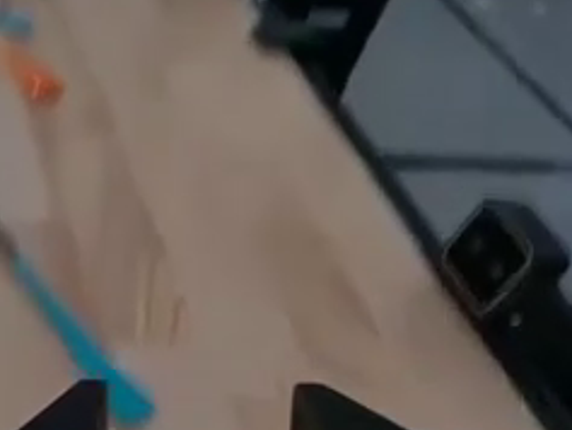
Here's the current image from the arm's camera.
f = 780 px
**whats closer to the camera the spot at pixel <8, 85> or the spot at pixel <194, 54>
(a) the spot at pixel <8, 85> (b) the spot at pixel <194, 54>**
a

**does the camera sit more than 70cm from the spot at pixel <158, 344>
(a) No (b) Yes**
a

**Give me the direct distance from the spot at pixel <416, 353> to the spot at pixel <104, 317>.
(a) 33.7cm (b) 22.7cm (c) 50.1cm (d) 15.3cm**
d

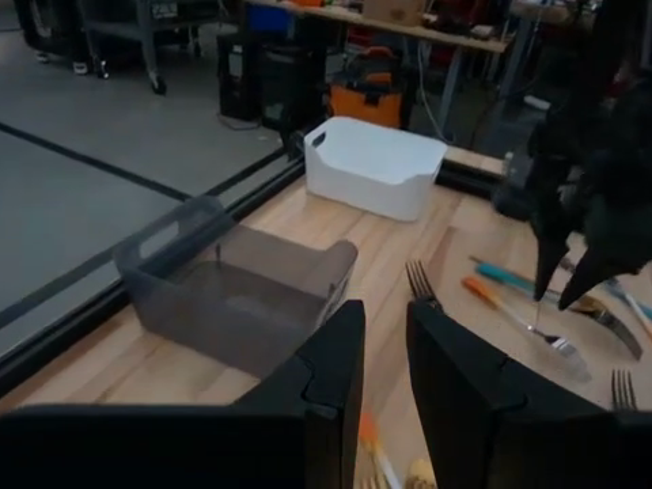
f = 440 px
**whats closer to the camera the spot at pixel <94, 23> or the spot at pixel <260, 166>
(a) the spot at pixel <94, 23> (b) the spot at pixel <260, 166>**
b

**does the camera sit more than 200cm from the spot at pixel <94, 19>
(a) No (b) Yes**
b

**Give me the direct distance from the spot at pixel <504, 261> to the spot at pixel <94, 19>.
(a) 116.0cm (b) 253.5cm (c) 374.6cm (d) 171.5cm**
c

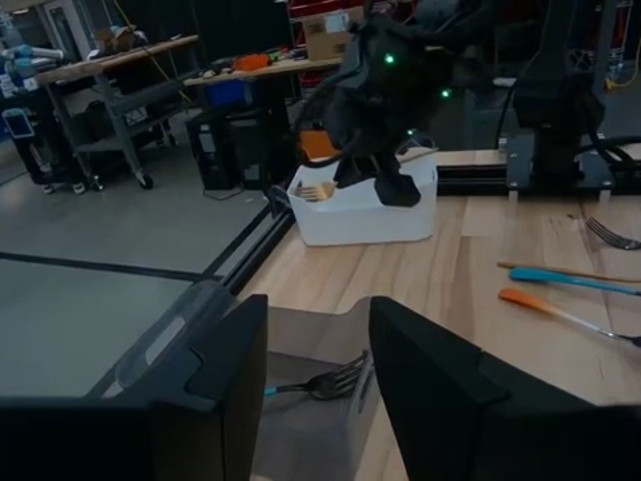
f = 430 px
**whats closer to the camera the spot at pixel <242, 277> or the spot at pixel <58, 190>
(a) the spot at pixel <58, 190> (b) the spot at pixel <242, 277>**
b

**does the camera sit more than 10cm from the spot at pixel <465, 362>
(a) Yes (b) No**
b

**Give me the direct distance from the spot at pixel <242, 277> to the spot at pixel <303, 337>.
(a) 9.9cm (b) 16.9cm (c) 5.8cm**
b

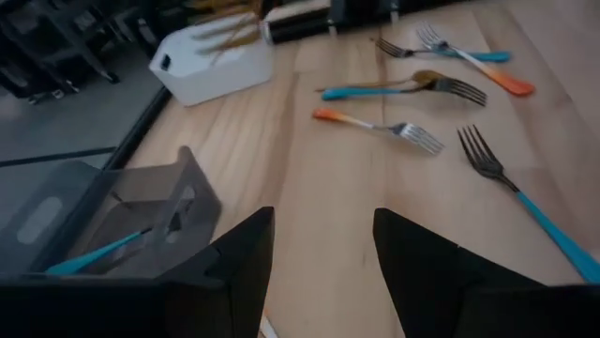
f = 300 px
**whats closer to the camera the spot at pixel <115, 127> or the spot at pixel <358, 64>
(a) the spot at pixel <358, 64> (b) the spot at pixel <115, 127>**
a

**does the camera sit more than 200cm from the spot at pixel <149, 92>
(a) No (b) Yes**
b

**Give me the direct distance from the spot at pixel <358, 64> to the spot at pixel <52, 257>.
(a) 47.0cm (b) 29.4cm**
a

